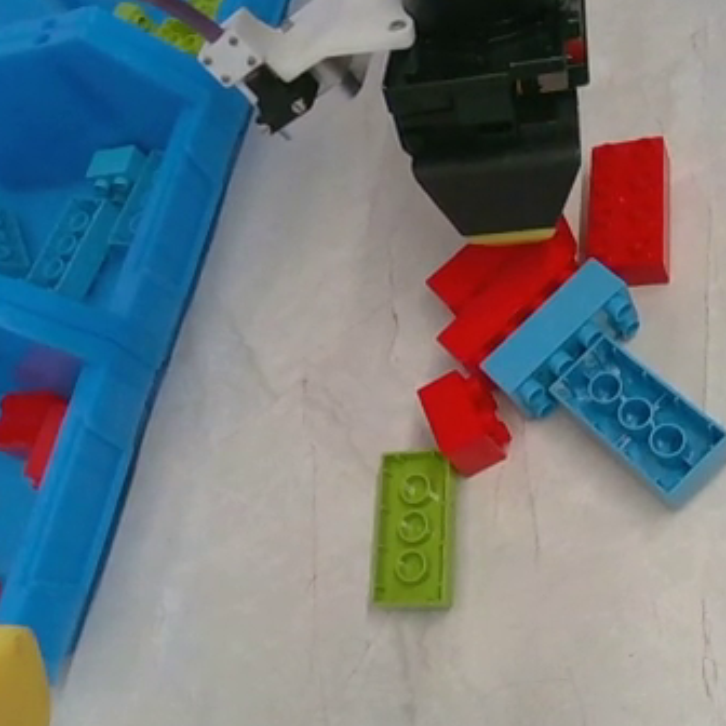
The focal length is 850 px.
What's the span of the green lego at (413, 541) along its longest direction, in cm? 6.4
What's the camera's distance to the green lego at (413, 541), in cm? 34.0
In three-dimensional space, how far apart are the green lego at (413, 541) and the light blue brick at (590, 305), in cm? 11.7
